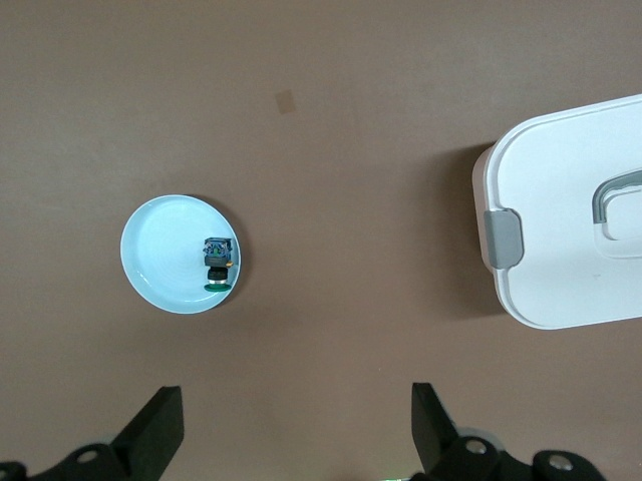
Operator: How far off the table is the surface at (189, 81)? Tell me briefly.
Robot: Its height is 0 cm.
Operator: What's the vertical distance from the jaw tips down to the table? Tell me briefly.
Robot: The drop is 43 cm.
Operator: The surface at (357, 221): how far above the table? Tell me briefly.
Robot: It's 0 cm up.
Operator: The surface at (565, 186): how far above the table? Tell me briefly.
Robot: Its height is 15 cm.
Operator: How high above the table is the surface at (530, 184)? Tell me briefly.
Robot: Its height is 15 cm.
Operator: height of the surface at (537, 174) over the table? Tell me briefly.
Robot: Its height is 15 cm.
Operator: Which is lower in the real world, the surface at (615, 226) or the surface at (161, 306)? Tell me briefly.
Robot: The surface at (161, 306) is lower.
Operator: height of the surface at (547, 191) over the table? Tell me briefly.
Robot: Its height is 15 cm.
